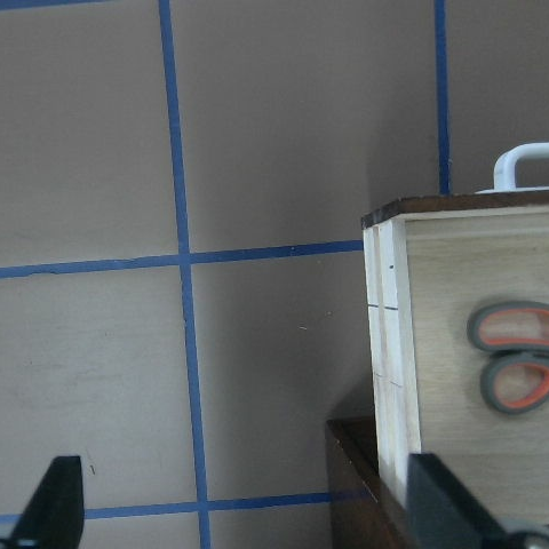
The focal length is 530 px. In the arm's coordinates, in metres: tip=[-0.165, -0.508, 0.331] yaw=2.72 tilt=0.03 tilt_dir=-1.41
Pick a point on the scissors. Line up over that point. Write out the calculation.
Scissors: at (518, 331)
Where the gripper would land: (219, 309)
Offset right in the image ≈ 0.210 m
Offset up in the image ≈ -0.001 m
Image right, in the arm's axes = (cos(yaw), sin(yaw)) = (cos(2.72), sin(2.72)) = (-0.912, 0.409)
Image up, in the arm's axes = (-sin(yaw), cos(yaw)) = (-0.409, -0.912)
Move = offset right * image right + offset up * image up = 0.210 * (-0.912, 0.409) + (-0.001) * (-0.409, -0.912) = (-0.191, 0.087) m
Target = tip + move = (-0.165, -0.508) + (-0.191, 0.087) = (-0.356, -0.421) m
Length of the move = sqrt((-0.191)^2 + 0.087^2) = 0.210 m
Lined up already (within 0.02 m)? 0.210 >= 0.02, so no
